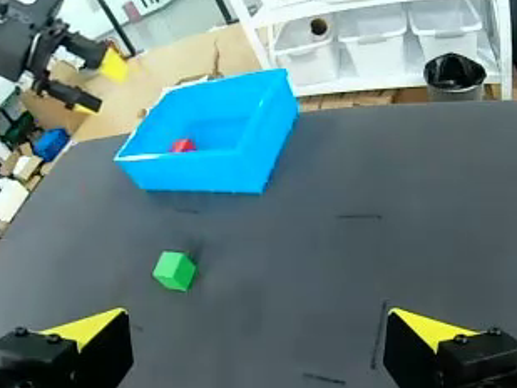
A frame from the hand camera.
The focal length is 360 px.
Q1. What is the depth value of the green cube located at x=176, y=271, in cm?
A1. 34.8 cm.

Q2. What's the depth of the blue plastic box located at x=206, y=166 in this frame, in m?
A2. 0.407 m.

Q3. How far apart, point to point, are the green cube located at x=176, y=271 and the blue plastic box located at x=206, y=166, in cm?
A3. 12.8 cm.

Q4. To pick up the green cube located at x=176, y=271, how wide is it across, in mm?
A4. 45 mm.

